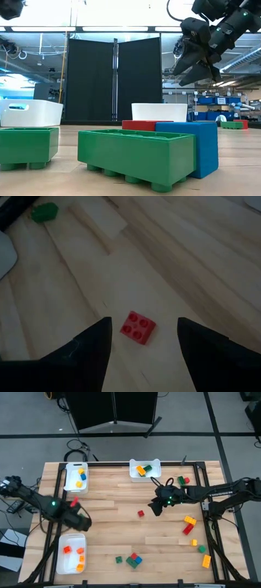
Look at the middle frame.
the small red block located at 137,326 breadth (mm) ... 36
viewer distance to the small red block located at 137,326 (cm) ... 21.8
